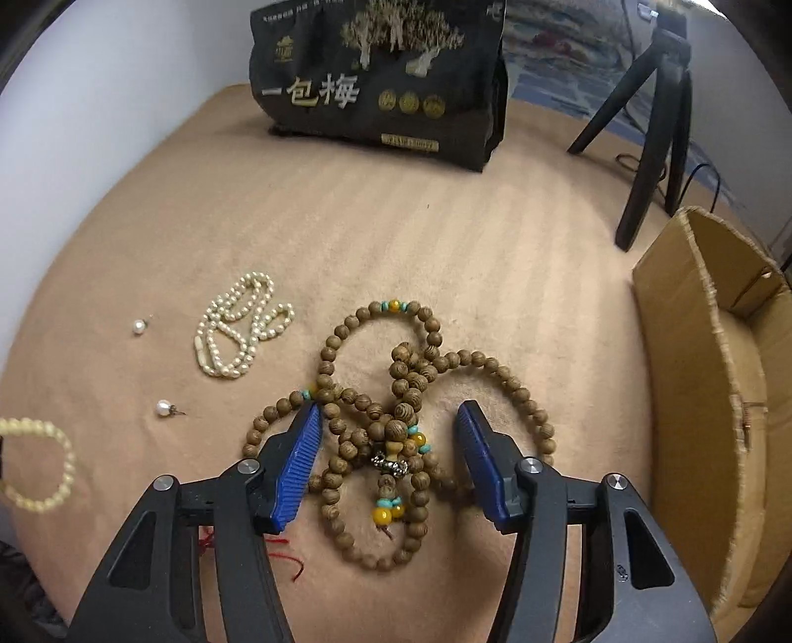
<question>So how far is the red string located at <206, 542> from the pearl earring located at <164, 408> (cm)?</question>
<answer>~7.0 cm</answer>
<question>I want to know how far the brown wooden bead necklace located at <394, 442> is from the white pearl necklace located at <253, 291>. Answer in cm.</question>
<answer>~10.8 cm</answer>
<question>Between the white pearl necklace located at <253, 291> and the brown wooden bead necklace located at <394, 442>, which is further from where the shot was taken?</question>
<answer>the white pearl necklace</answer>
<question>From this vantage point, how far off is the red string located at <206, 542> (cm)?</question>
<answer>~8.9 cm</answer>
